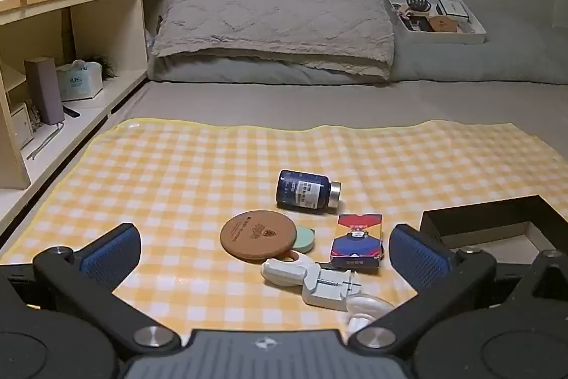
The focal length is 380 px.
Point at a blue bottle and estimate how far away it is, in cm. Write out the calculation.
Pixel: (297, 190)
Edges: (277, 187), (340, 195)
Apparent size = √((340 − 277)² + (195 − 187)²) = 64 px
Real size ≈ 9.2 cm
Depth = focal length × real size / apparent size = 380 × 9.2 / 64 = 54.6 cm
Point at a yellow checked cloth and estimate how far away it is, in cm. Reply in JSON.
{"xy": [177, 179], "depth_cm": 60.6}
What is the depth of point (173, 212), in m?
0.518
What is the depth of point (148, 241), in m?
0.454
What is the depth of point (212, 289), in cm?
38.5
